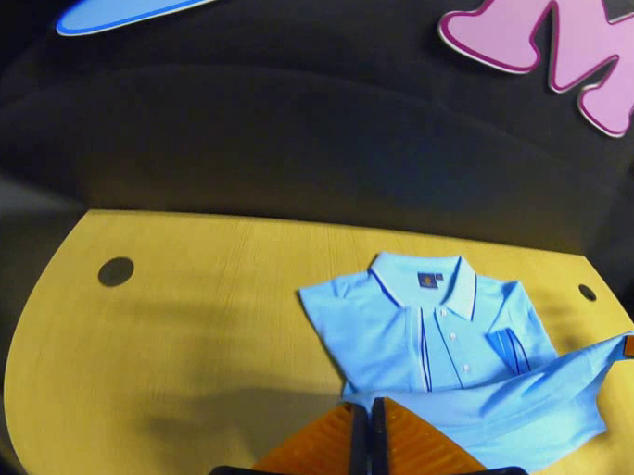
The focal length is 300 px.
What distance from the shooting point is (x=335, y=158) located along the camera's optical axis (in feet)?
1.09

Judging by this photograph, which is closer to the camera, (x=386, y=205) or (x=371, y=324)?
(x=371, y=324)

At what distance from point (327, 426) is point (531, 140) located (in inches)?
15.43

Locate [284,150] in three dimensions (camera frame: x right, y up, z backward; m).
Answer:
(-0.040, 0.110, -0.322)

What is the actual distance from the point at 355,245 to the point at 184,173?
273 millimetres

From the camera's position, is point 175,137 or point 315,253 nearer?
point 175,137

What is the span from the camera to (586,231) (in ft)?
1.49

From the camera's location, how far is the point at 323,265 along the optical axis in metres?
0.40

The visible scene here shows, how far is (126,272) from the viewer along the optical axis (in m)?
0.33

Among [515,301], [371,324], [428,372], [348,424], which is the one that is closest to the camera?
[348,424]

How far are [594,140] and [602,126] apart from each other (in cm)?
3.2

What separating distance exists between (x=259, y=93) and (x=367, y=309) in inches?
11.51

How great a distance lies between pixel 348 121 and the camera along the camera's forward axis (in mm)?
283

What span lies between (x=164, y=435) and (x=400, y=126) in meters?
0.41

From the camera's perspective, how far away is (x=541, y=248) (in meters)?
0.51

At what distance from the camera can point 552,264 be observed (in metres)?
0.51

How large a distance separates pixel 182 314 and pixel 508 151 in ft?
1.45

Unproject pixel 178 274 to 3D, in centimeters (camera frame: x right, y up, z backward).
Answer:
(-17.8, -4.7, -34.8)

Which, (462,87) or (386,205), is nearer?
(462,87)

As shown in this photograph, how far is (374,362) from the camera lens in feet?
0.90

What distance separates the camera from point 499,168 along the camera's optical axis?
328 millimetres

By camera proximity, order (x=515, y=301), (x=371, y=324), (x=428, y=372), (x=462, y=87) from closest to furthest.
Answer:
(x=462, y=87), (x=428, y=372), (x=371, y=324), (x=515, y=301)

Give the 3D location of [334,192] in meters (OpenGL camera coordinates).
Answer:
(0.021, 0.068, -0.389)
